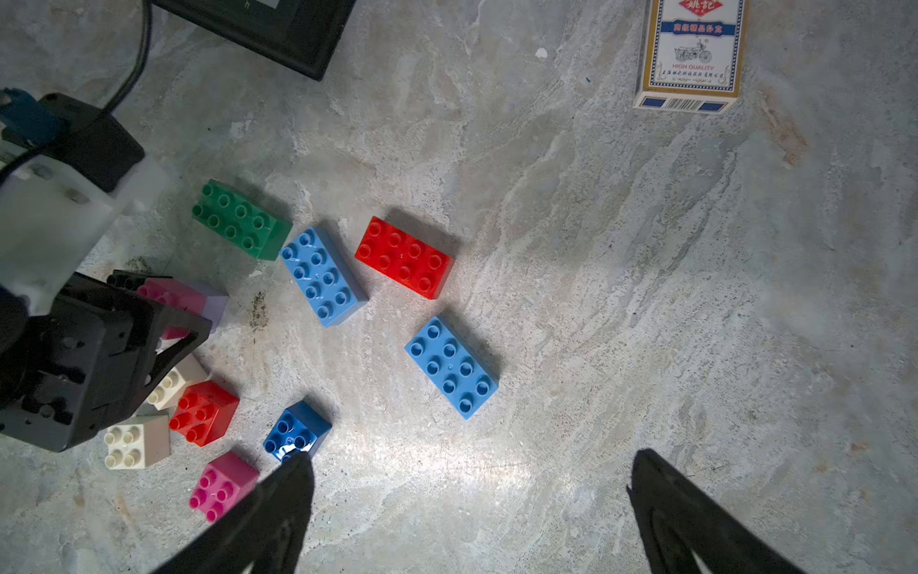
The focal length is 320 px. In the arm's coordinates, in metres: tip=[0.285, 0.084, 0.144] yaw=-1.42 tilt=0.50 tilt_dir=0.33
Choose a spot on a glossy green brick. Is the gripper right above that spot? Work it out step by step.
Glossy green brick: at (224, 210)
Going straight down, the gripper lands at: (486, 370)
Gap right in the image ≈ -0.197 m
Gap up in the image ≈ 0.105 m
Image right, in the arm's axes = (cos(yaw), sin(yaw)) = (cos(-1.42), sin(-1.42)) = (0.150, -0.989)
Image up, in the arm's axes = (-sin(yaw), cos(yaw)) = (0.989, 0.150)
Move = gap right × image right + gap up × image up = -0.197 × (0.150, -0.989) + 0.105 × (0.989, 0.150) = (0.074, 0.211) m
New position = tip + move = (0.285, 0.084) + (0.074, 0.211) = (0.359, 0.295) m
Distance to move = √(0.074² + 0.211²) = 0.224 m
Lined up (within 0.02 m)? 0.224 ≥ 0.02, so no
